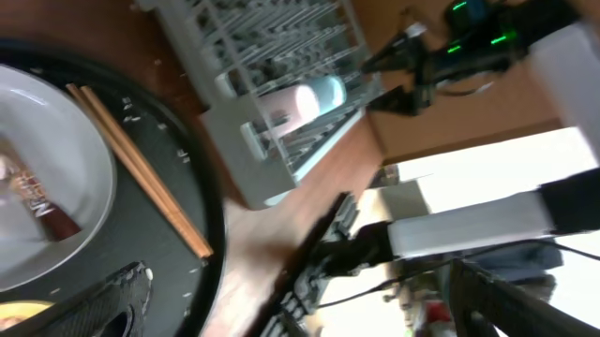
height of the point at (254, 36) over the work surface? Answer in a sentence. Its height is 29 mm.
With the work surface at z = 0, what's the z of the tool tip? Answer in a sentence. The tips are 296 mm up.
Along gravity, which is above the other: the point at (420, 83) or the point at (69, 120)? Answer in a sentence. It's the point at (420, 83).
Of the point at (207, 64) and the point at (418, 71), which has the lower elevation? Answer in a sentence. It's the point at (207, 64).
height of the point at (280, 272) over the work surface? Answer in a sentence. Its height is 0 mm.
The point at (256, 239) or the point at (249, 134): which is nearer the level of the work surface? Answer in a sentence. The point at (256, 239) is lower.
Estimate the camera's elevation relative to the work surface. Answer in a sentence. The camera is at 360 mm.
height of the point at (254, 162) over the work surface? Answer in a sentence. Its height is 54 mm.
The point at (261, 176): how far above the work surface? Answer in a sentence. Its height is 53 mm.
